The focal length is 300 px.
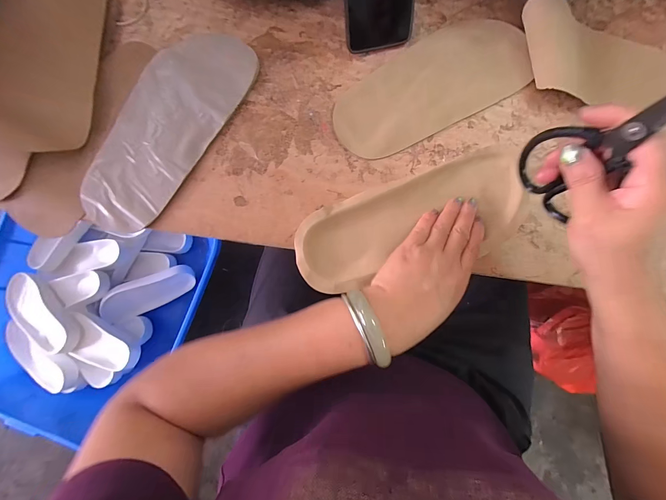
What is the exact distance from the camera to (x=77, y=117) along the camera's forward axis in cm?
34.0

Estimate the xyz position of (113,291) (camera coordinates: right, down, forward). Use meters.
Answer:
(-0.550, 0.104, 0.763)

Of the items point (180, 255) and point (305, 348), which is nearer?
point (305, 348)

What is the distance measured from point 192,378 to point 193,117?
27.9cm

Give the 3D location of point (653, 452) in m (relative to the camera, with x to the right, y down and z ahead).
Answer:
(0.258, 0.163, 0.244)

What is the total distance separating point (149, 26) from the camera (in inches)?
14.49

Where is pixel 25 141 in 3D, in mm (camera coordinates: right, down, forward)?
(-321, -114, 318)

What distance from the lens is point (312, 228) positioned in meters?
0.307

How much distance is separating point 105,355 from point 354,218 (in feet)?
2.400

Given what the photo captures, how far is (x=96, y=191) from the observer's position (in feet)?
1.094

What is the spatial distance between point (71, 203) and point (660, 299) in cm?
56.9

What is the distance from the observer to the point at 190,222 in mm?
343

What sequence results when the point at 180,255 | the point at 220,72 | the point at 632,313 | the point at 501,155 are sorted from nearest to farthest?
the point at 632,313
the point at 501,155
the point at 220,72
the point at 180,255

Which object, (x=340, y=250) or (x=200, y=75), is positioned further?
(x=200, y=75)

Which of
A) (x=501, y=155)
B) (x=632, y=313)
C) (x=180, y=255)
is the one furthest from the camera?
(x=180, y=255)

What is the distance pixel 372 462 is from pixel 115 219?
343mm

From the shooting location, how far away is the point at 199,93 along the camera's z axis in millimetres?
350

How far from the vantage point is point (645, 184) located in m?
0.202

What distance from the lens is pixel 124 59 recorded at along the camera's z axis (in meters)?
0.359

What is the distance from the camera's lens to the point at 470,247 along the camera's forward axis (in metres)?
0.298

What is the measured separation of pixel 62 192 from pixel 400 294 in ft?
1.283

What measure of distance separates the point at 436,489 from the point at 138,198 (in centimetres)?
37.5

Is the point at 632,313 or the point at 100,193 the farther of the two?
the point at 100,193
